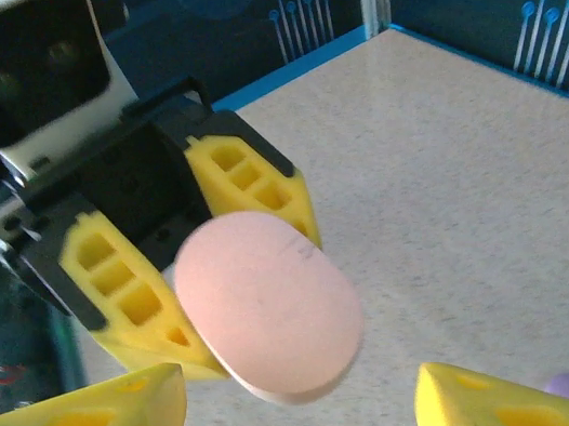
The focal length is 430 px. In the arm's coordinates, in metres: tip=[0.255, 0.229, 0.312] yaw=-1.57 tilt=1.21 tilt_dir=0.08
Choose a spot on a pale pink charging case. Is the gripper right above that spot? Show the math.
Pale pink charging case: at (266, 300)
Where the gripper would land: (307, 400)
Error right in the picture ≈ -0.009 m
Error up in the picture ≈ 0.025 m
Picture right, in the arm's axes = (cos(yaw), sin(yaw)) = (cos(-1.57), sin(-1.57)) = (0.001, -1.000)
Picture up, in the arm's axes = (-sin(yaw), cos(yaw)) = (1.000, 0.001)
Move = error right * picture right + error up * picture up = -0.009 * (0.001, -1.000) + 0.025 * (1.000, 0.001) = (0.025, 0.009) m
Goal = tip + move = (0.255, 0.229) + (0.025, 0.009) = (0.280, 0.238) m
Length of the move = sqrt(0.025^2 + 0.009^2) = 0.027 m
Lined up (within 0.02 m)? 0.027 >= 0.02, so no
